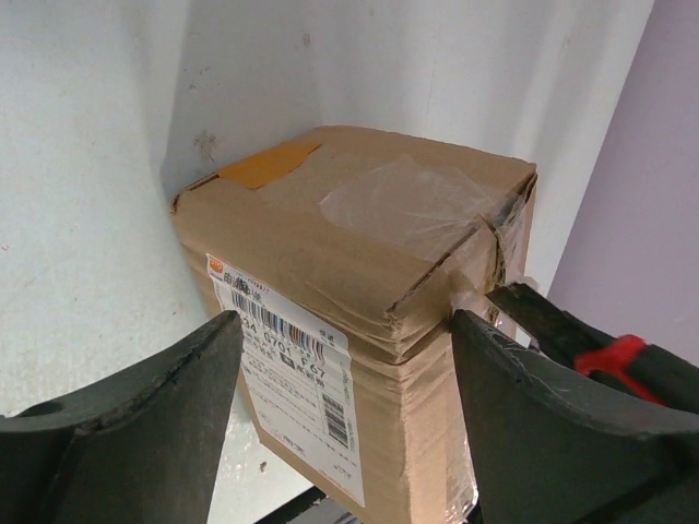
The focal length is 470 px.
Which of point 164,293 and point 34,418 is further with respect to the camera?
point 164,293

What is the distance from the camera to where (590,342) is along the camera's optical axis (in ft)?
0.414

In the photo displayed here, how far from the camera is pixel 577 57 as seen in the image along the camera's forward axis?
0.466m

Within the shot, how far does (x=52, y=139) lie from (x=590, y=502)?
0.593 ft

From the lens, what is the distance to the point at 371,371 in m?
0.147

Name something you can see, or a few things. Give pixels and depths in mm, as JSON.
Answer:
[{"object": "express box", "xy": [357, 229], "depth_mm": 159}]

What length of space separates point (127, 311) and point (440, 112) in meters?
0.235

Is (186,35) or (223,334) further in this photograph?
(186,35)

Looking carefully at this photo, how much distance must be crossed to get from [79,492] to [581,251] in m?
0.767

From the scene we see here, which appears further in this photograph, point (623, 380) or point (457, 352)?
point (457, 352)

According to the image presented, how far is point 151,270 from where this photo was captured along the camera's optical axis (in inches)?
8.04

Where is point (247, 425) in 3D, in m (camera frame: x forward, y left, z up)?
(0.292, 0.064, -0.102)

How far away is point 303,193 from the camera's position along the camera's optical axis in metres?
0.182

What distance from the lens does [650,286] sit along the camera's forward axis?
0.662 metres

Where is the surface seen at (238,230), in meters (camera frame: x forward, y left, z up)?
(0.171, 0.040, 0.011)

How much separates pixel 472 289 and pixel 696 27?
26.56 inches

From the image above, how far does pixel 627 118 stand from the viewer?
2.151 feet

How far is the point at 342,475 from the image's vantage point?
203 millimetres
